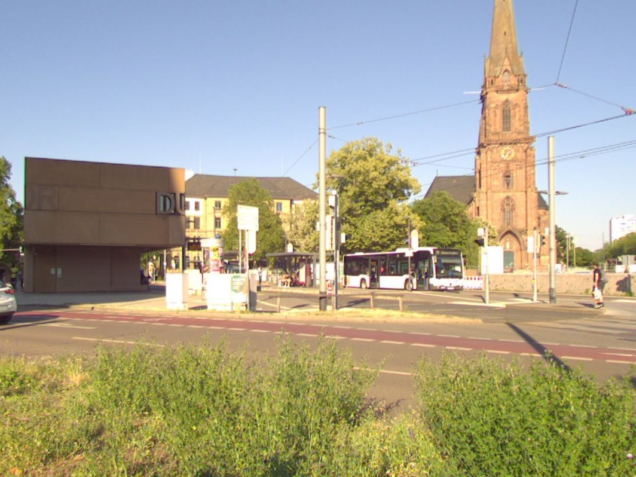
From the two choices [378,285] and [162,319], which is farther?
[378,285]

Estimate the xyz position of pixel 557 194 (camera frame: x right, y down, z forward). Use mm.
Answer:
(10413, -1849, 26804)

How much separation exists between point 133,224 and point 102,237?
6.39 ft

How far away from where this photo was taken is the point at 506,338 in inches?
538

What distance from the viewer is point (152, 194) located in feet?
116

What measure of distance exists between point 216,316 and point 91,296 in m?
20.1

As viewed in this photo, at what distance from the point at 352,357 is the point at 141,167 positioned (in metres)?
27.7

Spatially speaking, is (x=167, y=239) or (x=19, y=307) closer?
(x=19, y=307)

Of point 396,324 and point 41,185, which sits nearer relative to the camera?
point 396,324

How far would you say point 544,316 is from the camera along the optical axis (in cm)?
2154

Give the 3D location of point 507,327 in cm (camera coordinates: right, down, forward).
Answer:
(505, 234, 1631)

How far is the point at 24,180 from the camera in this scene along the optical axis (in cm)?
3222

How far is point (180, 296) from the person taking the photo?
21717 mm

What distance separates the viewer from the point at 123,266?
38.2 meters

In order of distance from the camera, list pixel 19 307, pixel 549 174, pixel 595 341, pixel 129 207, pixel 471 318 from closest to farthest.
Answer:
pixel 595 341, pixel 19 307, pixel 471 318, pixel 549 174, pixel 129 207

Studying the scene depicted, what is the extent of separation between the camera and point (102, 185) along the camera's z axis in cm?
3409

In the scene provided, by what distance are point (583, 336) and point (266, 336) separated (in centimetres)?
734

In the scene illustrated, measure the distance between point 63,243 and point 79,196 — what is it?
2.74 m

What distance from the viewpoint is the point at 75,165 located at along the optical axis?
110 feet

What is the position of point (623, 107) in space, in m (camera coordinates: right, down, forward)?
(7.64, -3.20, 15.62)

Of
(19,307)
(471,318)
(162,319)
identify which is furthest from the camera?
(471,318)

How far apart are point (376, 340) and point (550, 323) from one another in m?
8.05

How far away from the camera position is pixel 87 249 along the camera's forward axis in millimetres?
36728
